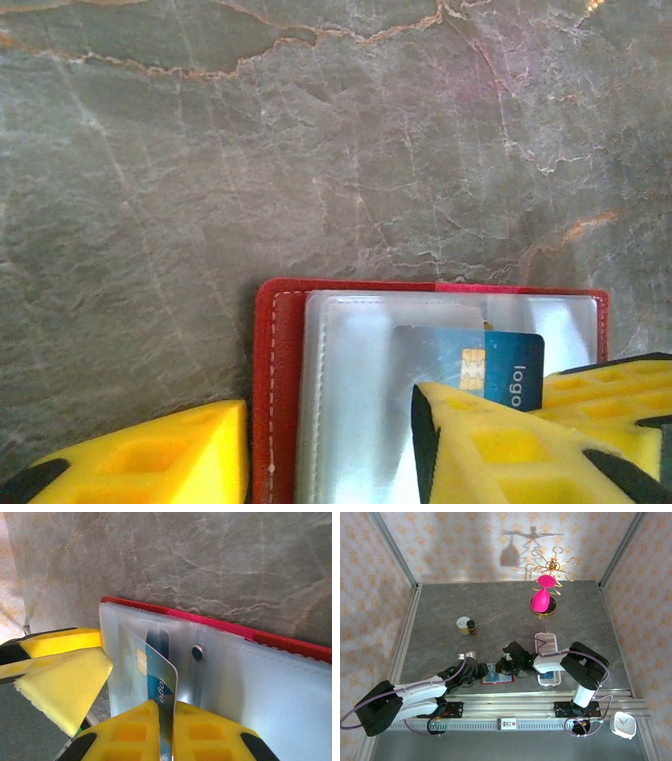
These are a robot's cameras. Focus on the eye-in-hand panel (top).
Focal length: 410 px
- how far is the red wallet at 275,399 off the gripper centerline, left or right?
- Left 1.4 centimeters.
